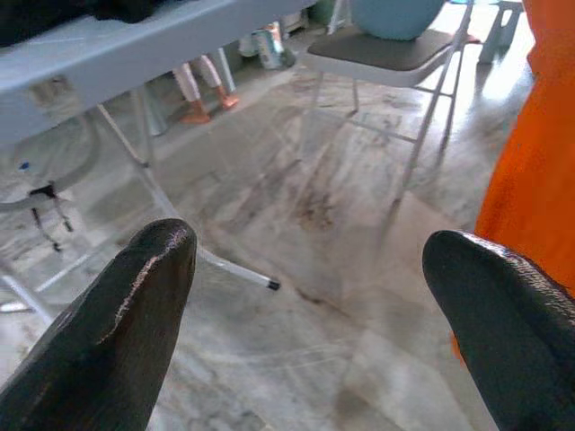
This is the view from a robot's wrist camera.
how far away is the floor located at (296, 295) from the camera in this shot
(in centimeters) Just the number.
98.4
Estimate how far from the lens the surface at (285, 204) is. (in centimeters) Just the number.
122.8
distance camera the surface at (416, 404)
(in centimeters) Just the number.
78.8
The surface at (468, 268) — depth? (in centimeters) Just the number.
8.3
